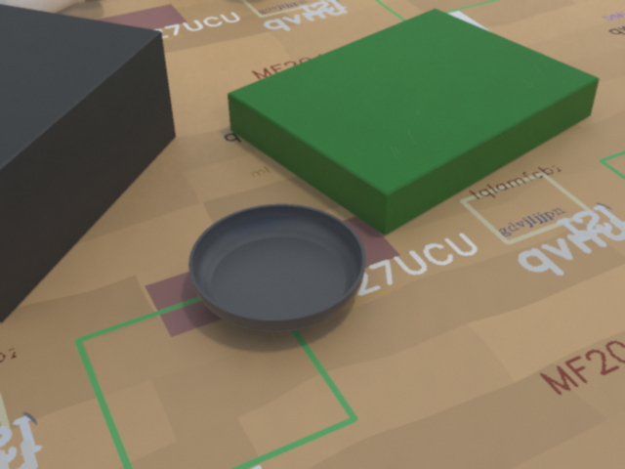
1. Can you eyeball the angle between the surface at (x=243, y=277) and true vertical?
90 deg
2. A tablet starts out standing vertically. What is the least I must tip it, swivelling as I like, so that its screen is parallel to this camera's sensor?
39 deg
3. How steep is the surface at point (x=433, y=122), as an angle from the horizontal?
0 deg
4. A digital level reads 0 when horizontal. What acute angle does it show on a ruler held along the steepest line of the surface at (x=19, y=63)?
0 deg
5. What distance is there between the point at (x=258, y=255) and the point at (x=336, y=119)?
8.6 centimetres
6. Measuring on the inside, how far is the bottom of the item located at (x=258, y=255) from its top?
1.2 centimetres
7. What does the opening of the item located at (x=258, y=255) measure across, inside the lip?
6.8 centimetres
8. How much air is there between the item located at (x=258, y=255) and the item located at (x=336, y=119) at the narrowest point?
2.0 centimetres
